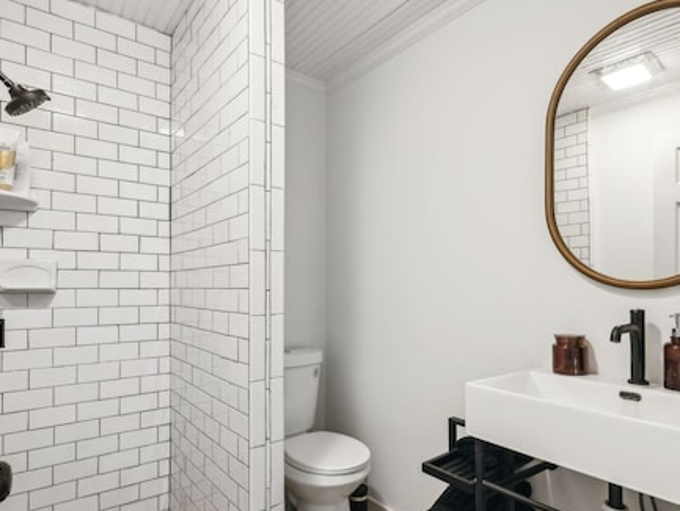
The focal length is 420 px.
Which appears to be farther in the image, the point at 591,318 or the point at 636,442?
the point at 591,318

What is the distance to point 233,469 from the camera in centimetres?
143

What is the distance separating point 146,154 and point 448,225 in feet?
4.88

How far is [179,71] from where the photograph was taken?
6.83 ft

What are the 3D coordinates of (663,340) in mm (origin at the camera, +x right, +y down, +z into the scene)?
(992, 263, 1228)

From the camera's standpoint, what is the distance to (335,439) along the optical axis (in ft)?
6.64

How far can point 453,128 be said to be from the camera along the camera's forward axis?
191cm

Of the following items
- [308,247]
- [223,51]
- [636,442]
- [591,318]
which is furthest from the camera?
[308,247]

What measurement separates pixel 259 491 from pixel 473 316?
1067 mm

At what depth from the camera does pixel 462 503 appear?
4.36 ft

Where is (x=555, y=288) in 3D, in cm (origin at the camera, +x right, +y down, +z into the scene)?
(79, 12, 149)

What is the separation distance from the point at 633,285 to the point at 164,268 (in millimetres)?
1976

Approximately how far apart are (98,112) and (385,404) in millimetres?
1966

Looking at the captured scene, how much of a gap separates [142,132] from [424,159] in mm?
1371

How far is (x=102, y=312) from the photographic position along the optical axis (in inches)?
76.0

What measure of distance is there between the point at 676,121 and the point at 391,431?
67.8 inches

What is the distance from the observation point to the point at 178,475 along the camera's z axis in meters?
1.92

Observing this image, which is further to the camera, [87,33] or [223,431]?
[87,33]

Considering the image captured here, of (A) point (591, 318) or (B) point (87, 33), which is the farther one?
(B) point (87, 33)

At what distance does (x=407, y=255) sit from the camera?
209 cm

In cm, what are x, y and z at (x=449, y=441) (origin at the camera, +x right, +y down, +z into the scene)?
(44, 74, 159)

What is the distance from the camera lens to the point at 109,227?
1977 millimetres

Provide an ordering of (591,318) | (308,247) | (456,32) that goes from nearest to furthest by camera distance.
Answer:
(591,318)
(456,32)
(308,247)
